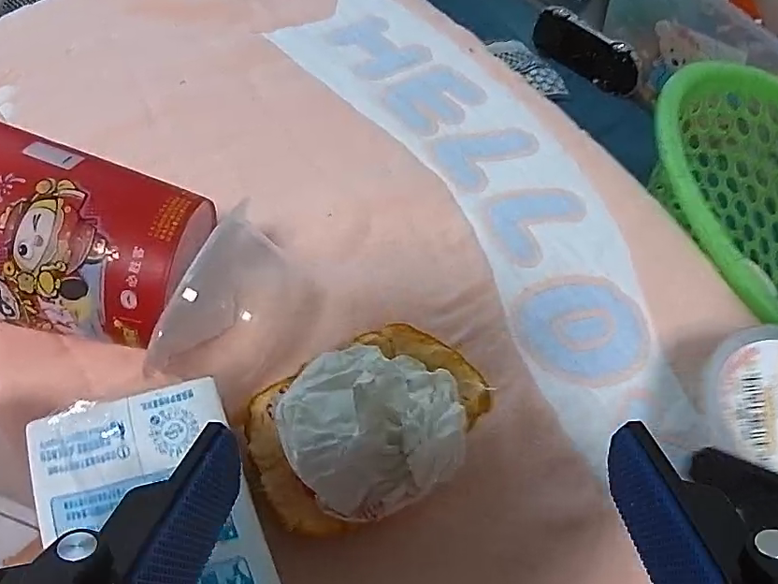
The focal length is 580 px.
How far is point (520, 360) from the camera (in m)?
0.222
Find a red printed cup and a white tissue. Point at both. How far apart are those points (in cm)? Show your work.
Red printed cup: at (3, 223), depth: about 14.7 cm
White tissue: at (372, 426), depth: about 13.5 cm
Offset across the image: about 13.1 cm
Depth offset = 14.7 - 13.5 = 1.2 cm
Distance = sqrt(offset across the image^2 + depth offset^2) = sqrt(13.1^2 + 1.2^2) = 13.2 cm
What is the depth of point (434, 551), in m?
0.176
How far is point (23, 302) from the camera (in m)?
0.156
